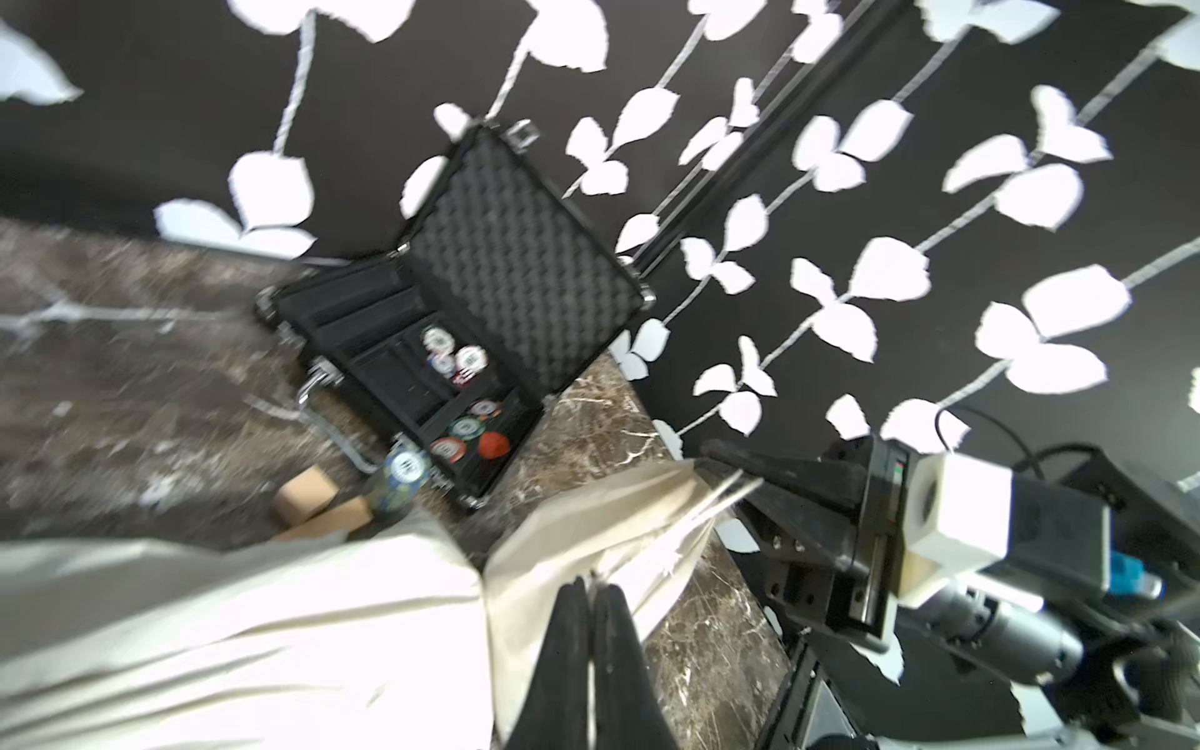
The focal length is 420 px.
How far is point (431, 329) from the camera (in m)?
0.567
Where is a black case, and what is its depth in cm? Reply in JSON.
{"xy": [497, 269], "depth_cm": 57.2}
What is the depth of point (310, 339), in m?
0.413
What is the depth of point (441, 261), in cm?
58.6
